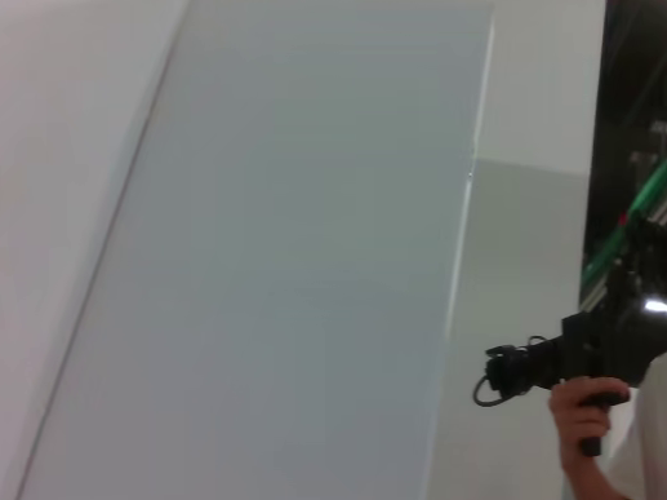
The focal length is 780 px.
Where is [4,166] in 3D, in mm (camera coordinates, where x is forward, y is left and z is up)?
(643, 264, 68)

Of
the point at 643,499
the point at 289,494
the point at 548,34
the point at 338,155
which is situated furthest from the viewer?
the point at 548,34

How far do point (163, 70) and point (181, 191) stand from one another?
16.1 centimetres

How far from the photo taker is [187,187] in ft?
2.797

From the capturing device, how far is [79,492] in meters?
0.745

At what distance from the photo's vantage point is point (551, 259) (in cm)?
181.1

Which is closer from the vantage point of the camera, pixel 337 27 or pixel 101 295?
pixel 101 295

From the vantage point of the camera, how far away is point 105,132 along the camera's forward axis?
80.5cm

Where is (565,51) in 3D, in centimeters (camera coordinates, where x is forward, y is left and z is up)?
(202.2, -60.1, 51.5)

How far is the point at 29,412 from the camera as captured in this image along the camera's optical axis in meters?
0.752

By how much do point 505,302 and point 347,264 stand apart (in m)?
1.044

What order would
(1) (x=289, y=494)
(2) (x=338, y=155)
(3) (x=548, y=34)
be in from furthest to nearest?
(3) (x=548, y=34) → (2) (x=338, y=155) → (1) (x=289, y=494)

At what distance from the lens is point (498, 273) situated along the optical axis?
1.807 m

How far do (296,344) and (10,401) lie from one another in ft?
0.859

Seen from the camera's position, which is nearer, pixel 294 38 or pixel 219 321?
pixel 219 321

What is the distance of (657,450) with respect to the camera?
3.582 ft

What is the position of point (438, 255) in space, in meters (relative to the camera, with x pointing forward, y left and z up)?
(0.814, -0.109, -0.005)

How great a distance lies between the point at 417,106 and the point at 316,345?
29.7cm

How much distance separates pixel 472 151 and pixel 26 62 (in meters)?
0.459

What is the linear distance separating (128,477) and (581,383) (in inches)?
21.08

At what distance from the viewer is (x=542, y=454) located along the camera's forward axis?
1.654 metres

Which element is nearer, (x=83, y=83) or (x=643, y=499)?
(x=83, y=83)

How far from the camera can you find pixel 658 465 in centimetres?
108.1
